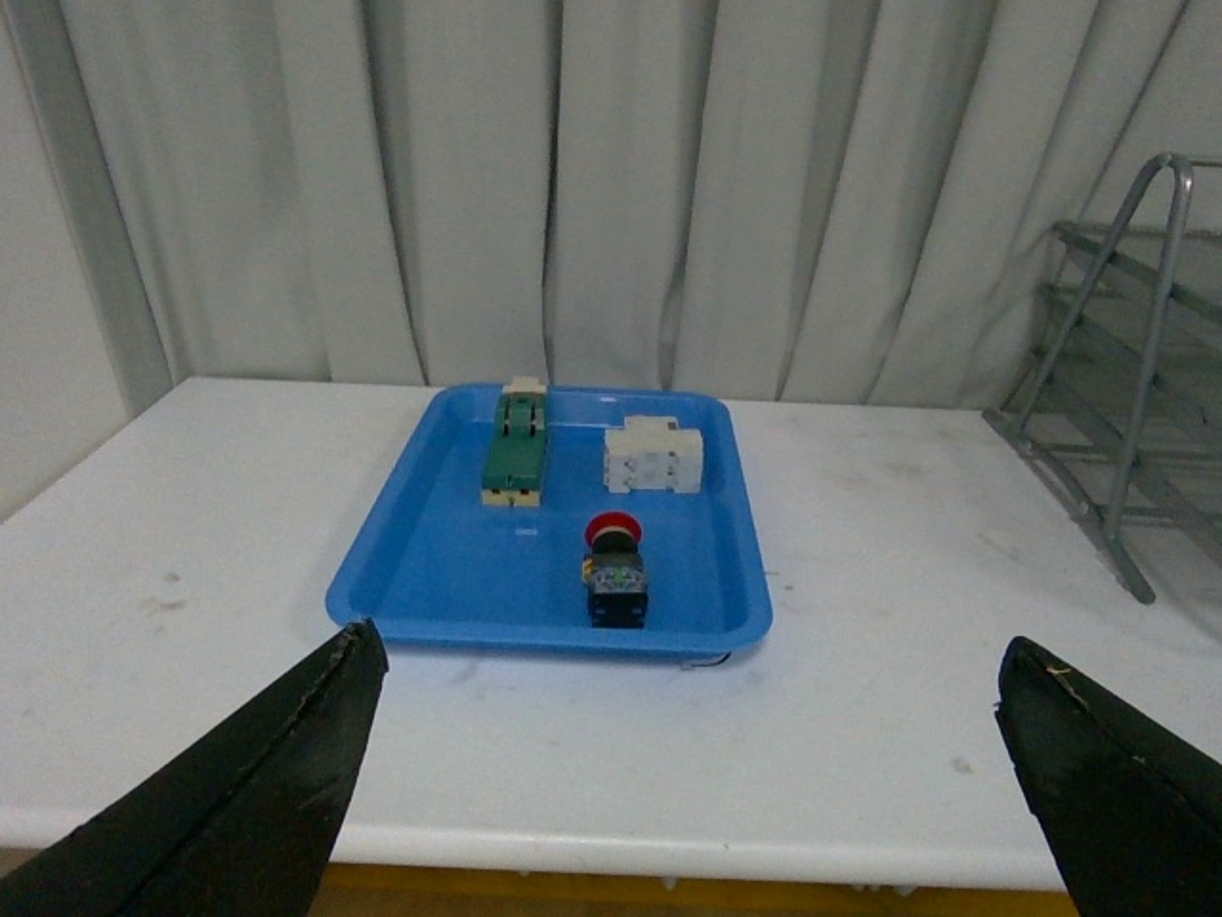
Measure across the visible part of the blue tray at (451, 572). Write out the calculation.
Real span ~ 26.1 cm
Edges: (371, 510), (753, 529)
Span in the image = sqrt((753 - 371)**2 + (529 - 510)**2) = 382 px
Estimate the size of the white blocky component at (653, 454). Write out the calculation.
Real span ~ 7.6 cm
Edges: (604, 454), (701, 454)
Span in the image = 701 - 604 = 97 px
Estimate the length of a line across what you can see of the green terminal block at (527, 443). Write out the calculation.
Real span ~ 4.1 cm
Edges: (494, 440), (545, 446)
Span in the image = sqrt((545 - 494)**2 + (446 - 440)**2) = 51 px
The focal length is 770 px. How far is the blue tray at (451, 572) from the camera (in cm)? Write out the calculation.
Distance from the camera = focal length * real span / span in the image = 770 * 26.1 / 382 = 52.6 cm
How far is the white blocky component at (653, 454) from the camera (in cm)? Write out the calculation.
Distance from the camera = focal length * real span / span in the image = 770 * 7.6 / 97 = 60.3 cm
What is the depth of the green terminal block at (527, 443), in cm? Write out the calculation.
Distance from the camera = focal length * real span / span in the image = 770 * 4.1 / 51 = 61.9 cm
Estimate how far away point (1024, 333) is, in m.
0.70
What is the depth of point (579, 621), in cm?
48.0
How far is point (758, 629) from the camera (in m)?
0.43
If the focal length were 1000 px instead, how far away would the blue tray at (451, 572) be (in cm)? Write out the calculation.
Distance from the camera = focal length * real span / span in the image = 1000 * 26.1 / 382 = 68.3 cm
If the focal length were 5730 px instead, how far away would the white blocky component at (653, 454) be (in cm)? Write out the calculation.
Distance from the camera = focal length * real span / span in the image = 5730 * 7.6 / 97 = 448.9 cm
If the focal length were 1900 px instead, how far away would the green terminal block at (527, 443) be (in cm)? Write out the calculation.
Distance from the camera = focal length * real span / span in the image = 1900 * 4.1 / 51 = 152.7 cm
